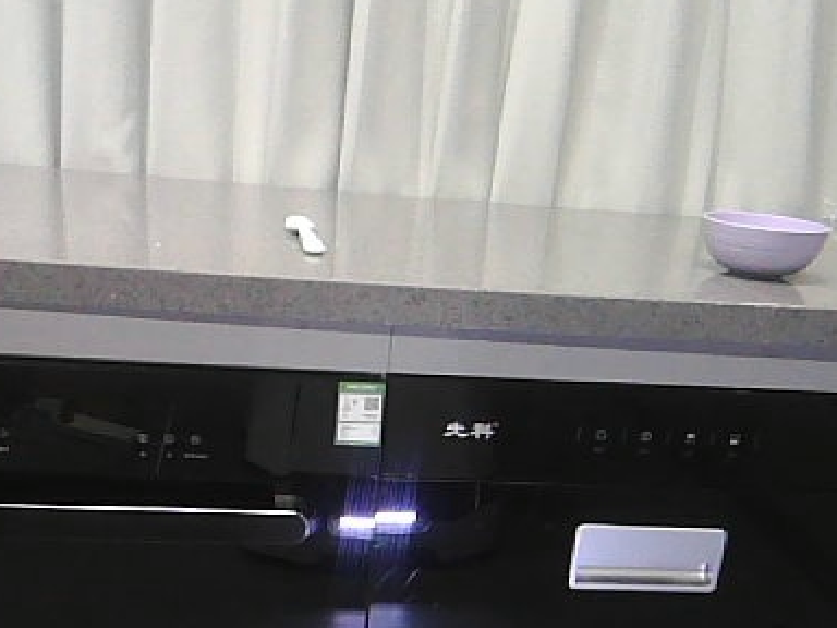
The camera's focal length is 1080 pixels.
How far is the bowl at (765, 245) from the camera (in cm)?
107.1
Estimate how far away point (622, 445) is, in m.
1.081
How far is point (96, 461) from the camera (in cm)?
101.9
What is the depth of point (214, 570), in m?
1.027
